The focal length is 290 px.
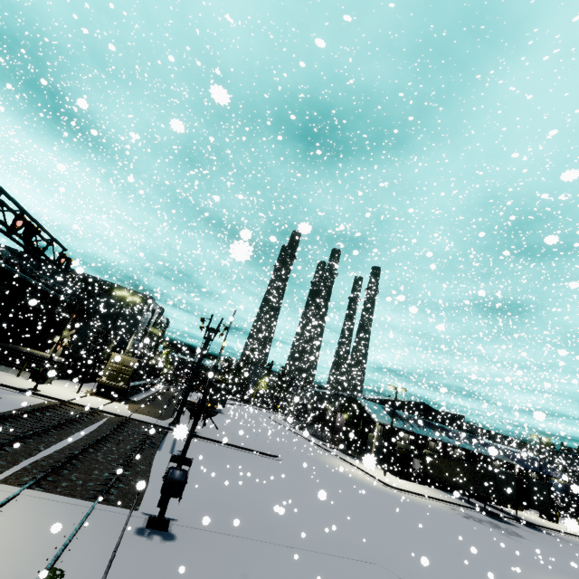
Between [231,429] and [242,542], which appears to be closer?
[242,542]

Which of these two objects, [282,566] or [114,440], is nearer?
[282,566]

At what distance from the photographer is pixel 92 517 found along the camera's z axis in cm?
854

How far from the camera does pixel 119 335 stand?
5488 centimetres

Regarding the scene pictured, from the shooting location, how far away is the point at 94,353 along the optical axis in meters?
45.4

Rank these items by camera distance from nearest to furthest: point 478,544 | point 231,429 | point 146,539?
point 146,539 < point 478,544 < point 231,429

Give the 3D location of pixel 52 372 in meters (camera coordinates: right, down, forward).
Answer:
(-4.00, 1.40, 4.90)

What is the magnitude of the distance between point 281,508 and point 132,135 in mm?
10432

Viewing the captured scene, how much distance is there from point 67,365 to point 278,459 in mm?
26485

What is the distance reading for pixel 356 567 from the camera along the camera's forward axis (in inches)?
407

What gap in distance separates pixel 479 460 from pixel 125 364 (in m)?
54.8

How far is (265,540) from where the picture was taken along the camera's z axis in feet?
33.5

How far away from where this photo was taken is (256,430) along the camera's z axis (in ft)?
131

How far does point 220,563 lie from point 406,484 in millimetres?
30716

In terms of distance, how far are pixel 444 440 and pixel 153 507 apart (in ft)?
137

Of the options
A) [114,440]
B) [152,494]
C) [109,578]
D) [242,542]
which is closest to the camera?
[109,578]

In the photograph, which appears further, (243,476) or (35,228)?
(243,476)

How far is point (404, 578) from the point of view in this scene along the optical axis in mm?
10562

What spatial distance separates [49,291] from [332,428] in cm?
4616

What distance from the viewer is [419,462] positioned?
38.9m

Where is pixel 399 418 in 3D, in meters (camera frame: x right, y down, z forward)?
(15.86, 18.61, 41.78)

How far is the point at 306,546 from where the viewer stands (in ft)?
34.9

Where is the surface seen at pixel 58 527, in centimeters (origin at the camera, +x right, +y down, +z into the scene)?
(-423, 436, 530)
